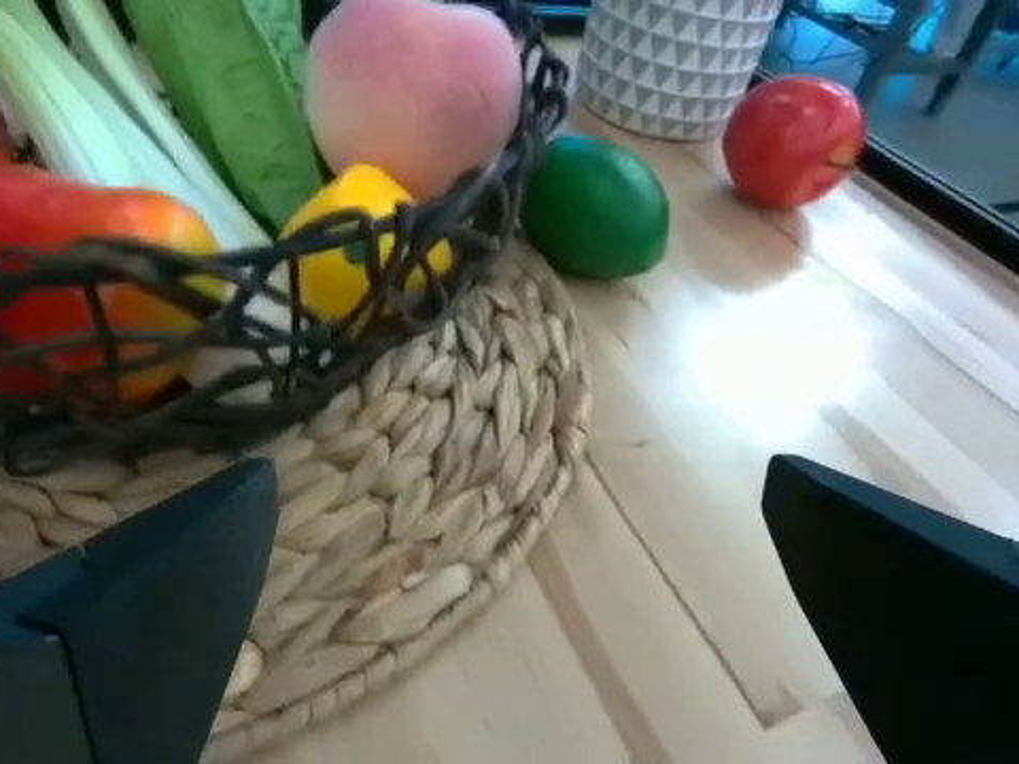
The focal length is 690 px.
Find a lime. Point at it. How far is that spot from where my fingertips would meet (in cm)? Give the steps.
Where the fingertips would meet: pixel (544, 502), depth ≈ 10.9 cm
Lime: pixel (593, 211), depth ≈ 32.4 cm
Forward = object depth - fingertip depth = 32.4 - 10.9 = 21.5 cm
Right of the fingertips ≈ 4.4 cm
Down from the fingertips ≈ -10.0 cm
Distance = √(forward² + right² + down²) = √(21.5² + 4.4² + (-10.0)²) = 24.1 cm
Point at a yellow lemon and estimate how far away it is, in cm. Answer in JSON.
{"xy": [334, 276], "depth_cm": 17.5}
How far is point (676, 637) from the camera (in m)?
0.221
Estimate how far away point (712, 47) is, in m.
0.465
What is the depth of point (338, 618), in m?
0.196
